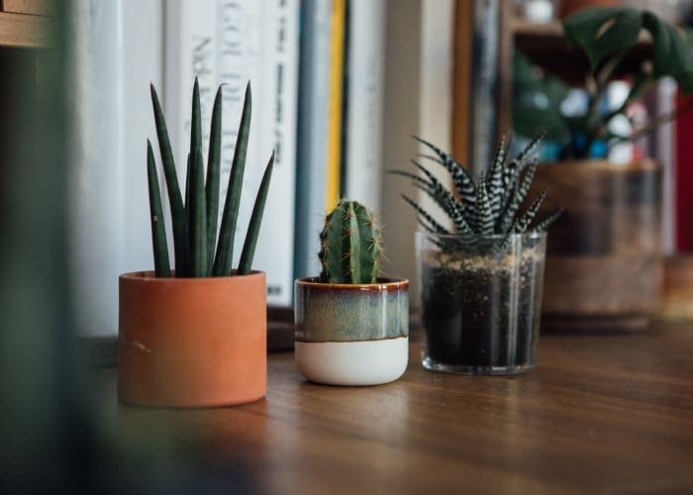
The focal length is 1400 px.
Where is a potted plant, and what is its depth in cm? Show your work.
Pixel: (201, 291)
Opposite edges: (186, 404), (219, 89)
Apparent span = sqrt((219 - 186)^2 + (404 - 89)^2) = 317 px
Physical span ≈ 18.9 cm
Depth = focal length * physical span / apparent span = 1400 * 18.9 / 317 = 83.5 cm
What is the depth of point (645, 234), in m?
1.17
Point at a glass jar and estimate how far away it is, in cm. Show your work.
Pixel: (480, 301)
Opposite edges: (475, 373), (486, 236)
Apparent span = sqrt((486 - 475)^2 + (373 - 236)^2) = 137 px
Physical span ≈ 9.4 cm
Depth = focal length * physical span / apparent span = 1400 * 9.4 / 137 = 96.1 cm
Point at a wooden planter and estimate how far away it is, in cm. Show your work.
Pixel: (603, 246)
Opposite edges: (601, 329), (603, 160)
Apparent span = sqrt((603 - 601)^2 + (329 - 160)^2) = 169 px
Physical span ≈ 13.9 cm
Depth = focal length * physical span / apparent span = 1400 * 13.9 / 169 = 115.1 cm
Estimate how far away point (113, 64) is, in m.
0.92
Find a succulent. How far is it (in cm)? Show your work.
Pixel: (202, 197)
Opposite edges: (196, 78), (202, 276)
Apparent span = sqrt((202 - 196)^2 + (276 - 78)^2) = 198 px
Physical span ≈ 12.0 cm
Depth = focal length * physical span / apparent span = 1400 * 12.0 / 198 = 84.8 cm
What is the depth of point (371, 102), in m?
1.12
